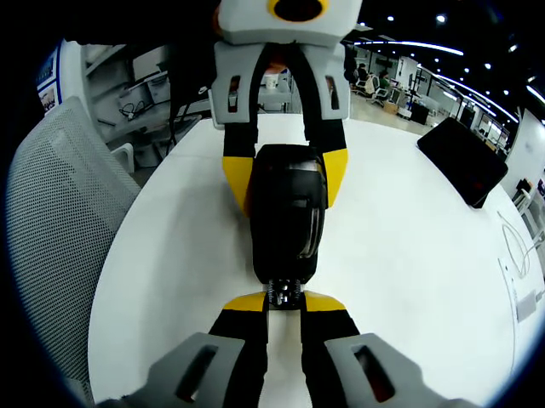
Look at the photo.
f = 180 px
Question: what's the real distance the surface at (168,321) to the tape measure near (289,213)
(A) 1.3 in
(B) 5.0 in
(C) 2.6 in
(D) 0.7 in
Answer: (B)

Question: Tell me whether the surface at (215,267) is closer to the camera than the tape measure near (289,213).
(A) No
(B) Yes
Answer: (A)

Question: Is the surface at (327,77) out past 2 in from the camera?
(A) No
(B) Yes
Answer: (B)

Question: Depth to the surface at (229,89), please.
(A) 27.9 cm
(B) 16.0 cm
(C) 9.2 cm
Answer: (C)

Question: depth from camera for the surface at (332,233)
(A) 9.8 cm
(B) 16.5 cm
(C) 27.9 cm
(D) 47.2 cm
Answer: (B)

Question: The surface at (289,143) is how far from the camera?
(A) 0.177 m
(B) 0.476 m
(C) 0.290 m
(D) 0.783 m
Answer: (C)

